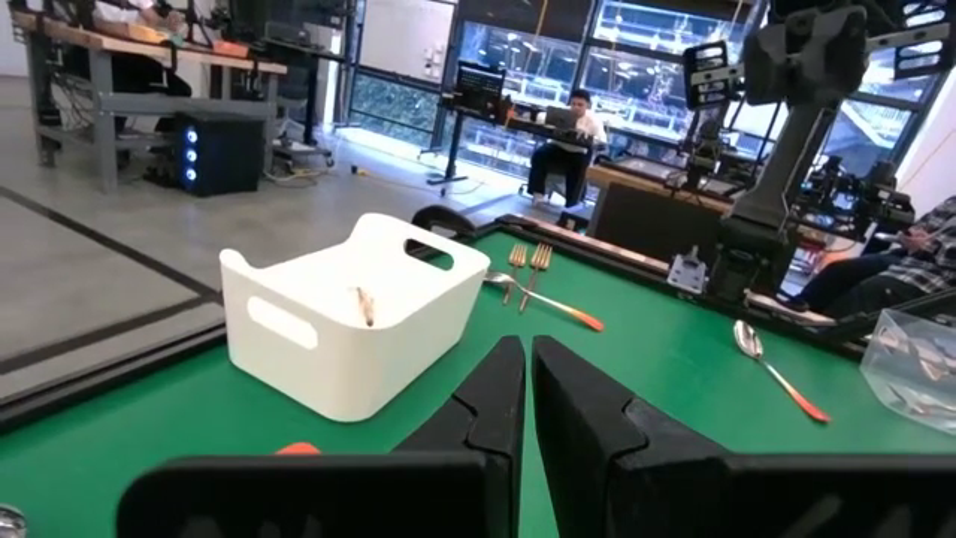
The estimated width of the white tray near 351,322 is 191 millimetres.
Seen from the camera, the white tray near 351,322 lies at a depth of 289 millimetres.
